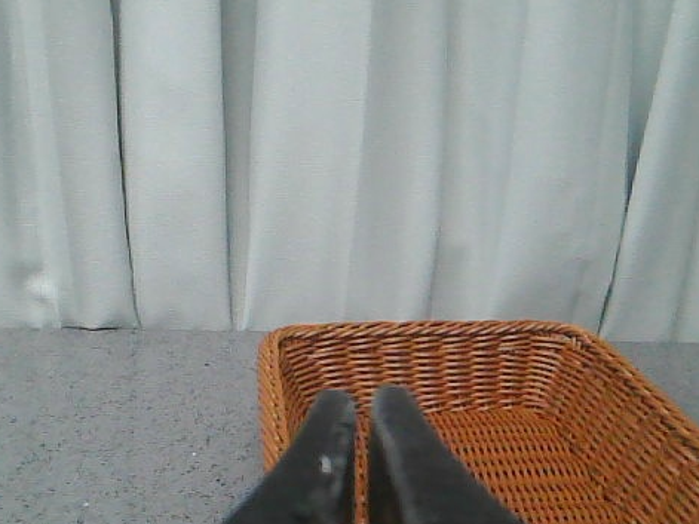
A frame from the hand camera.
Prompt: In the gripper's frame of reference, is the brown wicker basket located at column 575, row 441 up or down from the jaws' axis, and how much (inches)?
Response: Shift 8.1 inches down.

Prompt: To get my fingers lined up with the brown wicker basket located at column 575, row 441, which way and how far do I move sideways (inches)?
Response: I'd say 5.8 inches right.

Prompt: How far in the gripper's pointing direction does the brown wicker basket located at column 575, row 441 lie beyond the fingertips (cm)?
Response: Looks like 31.4 centimeters.

